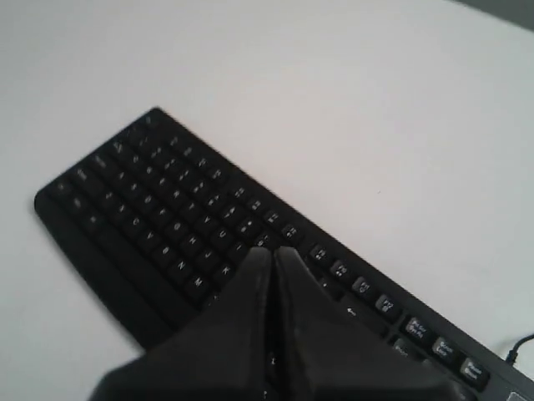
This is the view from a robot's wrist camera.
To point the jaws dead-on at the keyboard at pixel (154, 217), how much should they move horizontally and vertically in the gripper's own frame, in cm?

It's 8.9 cm left and 6.9 cm down in the gripper's frame.

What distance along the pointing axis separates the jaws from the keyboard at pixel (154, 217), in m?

0.203 m along the approach axis.

